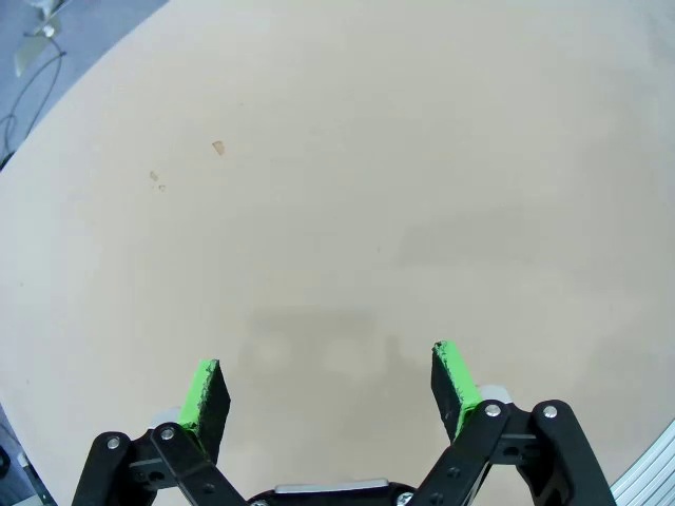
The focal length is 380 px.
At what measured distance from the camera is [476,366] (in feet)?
0.771

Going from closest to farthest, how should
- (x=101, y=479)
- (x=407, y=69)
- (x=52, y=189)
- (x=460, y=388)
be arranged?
1. (x=101, y=479)
2. (x=460, y=388)
3. (x=407, y=69)
4. (x=52, y=189)

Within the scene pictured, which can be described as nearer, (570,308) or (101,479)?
(101,479)

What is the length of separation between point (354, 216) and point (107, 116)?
24.7 centimetres

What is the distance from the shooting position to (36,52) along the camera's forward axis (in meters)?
1.384

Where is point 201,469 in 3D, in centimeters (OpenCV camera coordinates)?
(-3.2, 5.1, 7.8)

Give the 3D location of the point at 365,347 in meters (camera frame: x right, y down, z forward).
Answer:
(0.019, 0.058, 0.245)

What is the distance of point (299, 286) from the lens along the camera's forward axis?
254 millimetres

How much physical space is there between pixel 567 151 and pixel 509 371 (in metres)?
0.166

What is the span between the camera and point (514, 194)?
243 millimetres

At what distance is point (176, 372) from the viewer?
25.7 cm

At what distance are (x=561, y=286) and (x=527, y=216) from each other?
54 millimetres

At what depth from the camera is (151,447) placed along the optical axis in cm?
8.8

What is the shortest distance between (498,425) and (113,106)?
0.367 m

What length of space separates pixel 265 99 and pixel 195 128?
60 mm

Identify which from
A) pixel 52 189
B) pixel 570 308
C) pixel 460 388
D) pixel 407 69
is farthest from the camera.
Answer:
pixel 52 189

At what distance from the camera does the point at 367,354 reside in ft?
0.801

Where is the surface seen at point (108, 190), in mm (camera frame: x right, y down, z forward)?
(-193, -57, 280)

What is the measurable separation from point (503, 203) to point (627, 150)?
129 mm

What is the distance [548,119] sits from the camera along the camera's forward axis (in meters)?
0.244

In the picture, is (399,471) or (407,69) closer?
(399,471)

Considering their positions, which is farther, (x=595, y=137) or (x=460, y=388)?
(x=595, y=137)

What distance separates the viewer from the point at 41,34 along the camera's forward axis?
1.386 m
